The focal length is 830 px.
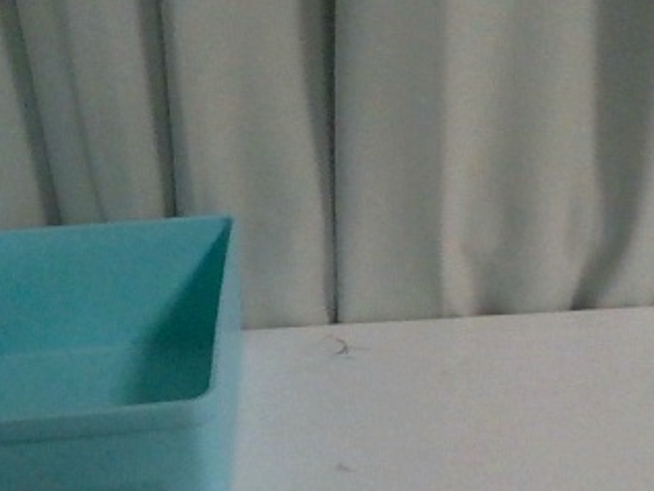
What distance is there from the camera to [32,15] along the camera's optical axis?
1.789 ft

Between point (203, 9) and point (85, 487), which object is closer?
point (85, 487)

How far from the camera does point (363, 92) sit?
1.858ft

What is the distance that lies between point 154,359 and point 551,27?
1.196ft

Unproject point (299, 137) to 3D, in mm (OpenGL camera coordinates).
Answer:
(-19, 74, -593)

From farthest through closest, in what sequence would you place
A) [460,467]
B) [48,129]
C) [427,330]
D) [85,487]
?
[427,330]
[48,129]
[460,467]
[85,487]

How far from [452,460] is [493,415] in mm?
54

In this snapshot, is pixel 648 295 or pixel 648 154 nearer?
pixel 648 154

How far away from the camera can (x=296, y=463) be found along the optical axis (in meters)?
0.51

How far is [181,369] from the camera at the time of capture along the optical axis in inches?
23.60

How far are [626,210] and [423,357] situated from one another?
0.628 ft

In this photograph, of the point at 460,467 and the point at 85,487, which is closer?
the point at 85,487

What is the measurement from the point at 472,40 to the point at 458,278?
184mm

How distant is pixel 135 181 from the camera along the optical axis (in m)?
0.59

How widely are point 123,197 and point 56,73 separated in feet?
0.30

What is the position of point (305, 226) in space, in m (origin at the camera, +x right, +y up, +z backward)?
(-0.016, 0.013, -0.622)

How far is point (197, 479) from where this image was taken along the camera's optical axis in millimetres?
422

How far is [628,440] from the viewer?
0.51 m

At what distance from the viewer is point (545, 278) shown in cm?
64.7

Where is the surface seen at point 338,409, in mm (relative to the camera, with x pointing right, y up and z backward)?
(8, -111, -553)

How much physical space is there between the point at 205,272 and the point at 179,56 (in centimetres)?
15.3

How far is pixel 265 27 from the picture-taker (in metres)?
0.56

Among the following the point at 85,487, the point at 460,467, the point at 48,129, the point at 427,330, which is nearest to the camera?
the point at 85,487
